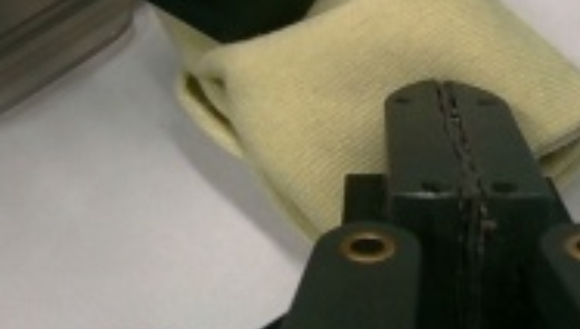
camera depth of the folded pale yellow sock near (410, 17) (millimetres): 97
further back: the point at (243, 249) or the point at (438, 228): point at (243, 249)
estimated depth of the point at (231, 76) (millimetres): 101
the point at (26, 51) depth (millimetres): 161
